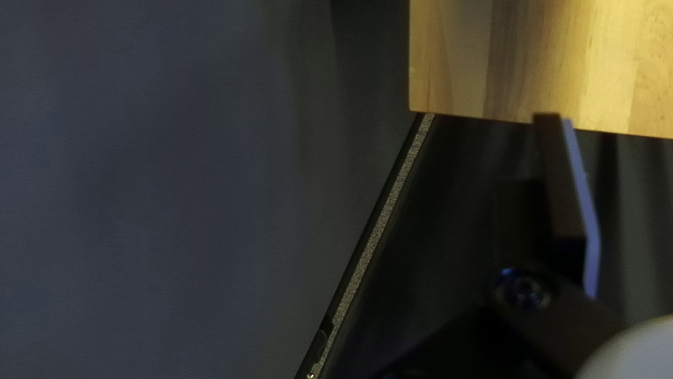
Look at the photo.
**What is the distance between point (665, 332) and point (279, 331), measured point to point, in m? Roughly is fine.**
0.57

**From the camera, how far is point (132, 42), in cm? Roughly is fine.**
41

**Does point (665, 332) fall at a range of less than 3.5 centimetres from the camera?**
No.

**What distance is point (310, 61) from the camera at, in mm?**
612

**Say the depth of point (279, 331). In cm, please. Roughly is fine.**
63

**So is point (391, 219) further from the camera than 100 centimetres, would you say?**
No.

